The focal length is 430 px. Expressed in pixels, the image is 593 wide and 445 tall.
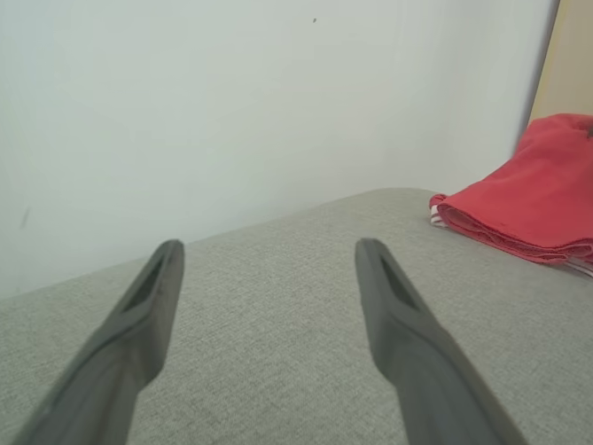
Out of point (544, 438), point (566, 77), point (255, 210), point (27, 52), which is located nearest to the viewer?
point (544, 438)

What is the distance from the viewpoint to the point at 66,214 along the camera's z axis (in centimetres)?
41.5

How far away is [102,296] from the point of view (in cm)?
26.2

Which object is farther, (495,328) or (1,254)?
(1,254)

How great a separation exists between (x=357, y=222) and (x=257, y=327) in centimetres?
21.7

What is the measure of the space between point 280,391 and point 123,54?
1.217 ft

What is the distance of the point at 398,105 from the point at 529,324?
574mm

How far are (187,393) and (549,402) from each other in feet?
0.568

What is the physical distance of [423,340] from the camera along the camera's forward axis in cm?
8.2

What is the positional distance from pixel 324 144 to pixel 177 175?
0.262 meters

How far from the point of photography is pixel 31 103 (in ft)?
1.205

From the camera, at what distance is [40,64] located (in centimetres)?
36.6

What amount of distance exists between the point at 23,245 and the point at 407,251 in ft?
1.167

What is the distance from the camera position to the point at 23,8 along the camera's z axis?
346 mm

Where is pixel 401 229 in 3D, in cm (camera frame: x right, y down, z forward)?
(10.1, 0.7, 42.7)

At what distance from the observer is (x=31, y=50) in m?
0.358

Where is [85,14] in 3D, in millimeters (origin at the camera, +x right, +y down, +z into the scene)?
(-192, -190, 384)

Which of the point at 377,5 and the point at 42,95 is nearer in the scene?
the point at 42,95

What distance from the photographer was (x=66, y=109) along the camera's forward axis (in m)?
0.391

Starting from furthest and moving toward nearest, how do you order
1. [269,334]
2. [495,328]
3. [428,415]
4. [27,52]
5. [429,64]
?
[429,64] → [27,52] → [495,328] → [269,334] → [428,415]

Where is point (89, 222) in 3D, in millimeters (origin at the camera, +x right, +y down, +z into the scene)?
(-216, 1, 436)

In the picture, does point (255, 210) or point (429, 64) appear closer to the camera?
point (255, 210)

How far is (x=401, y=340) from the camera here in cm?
8.6
